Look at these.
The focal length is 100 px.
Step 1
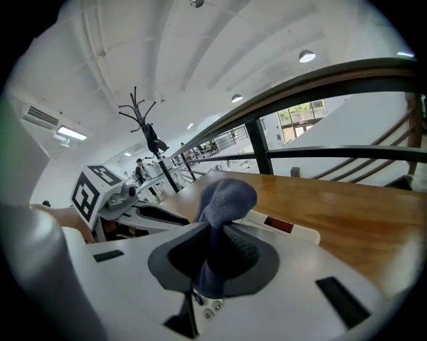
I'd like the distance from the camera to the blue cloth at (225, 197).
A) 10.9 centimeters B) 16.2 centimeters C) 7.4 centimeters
A)
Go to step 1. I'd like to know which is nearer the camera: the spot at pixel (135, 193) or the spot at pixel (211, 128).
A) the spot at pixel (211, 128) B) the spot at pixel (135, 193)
B)
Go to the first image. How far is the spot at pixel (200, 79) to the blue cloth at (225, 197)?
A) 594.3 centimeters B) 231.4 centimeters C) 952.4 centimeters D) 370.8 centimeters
A)
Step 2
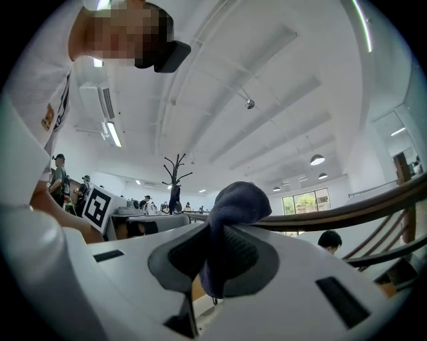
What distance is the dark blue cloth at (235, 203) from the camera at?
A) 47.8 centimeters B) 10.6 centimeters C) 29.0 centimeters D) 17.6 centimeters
B)
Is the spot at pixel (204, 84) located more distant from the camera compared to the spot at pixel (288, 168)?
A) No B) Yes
A)
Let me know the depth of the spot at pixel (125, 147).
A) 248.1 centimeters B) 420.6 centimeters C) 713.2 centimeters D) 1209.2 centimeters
B)
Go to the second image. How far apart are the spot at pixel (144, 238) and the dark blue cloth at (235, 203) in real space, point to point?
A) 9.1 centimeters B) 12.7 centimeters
A)
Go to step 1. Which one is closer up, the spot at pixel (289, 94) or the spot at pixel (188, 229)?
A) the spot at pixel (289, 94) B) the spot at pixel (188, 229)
B)
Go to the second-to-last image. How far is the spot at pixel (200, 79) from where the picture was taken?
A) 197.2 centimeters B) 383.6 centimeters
B)
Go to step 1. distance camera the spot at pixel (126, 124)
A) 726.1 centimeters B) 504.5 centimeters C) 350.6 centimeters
C)
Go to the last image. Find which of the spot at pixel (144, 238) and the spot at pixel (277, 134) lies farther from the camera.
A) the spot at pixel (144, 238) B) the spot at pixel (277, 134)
B)
